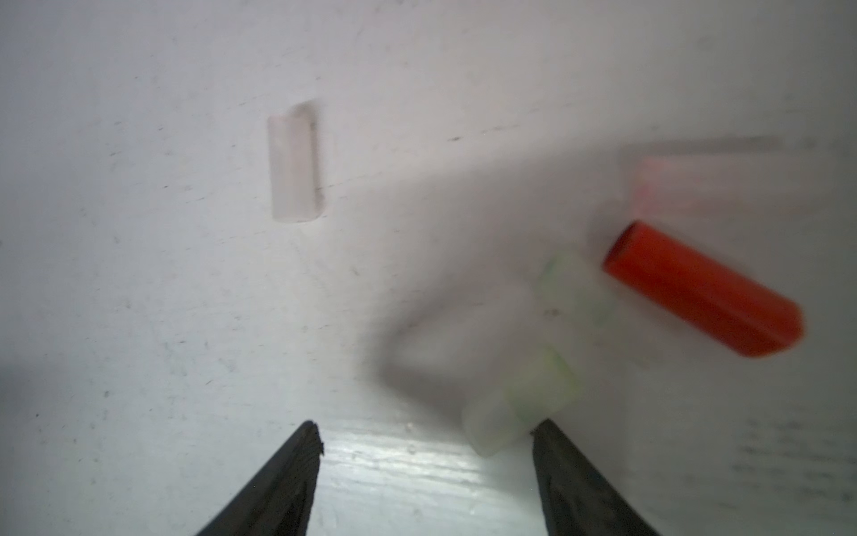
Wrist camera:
how long the whitish cap at (295, 162) is? No need to be exact.
Approximately 0.04 meters
The whitish cap at (295, 162) from the red cap at (699, 290), distance? No need to be exact.
Approximately 0.14 meters
Say the depth of the greenish-tinted cap at (520, 403). No need to be exact.
Approximately 0.10 meters
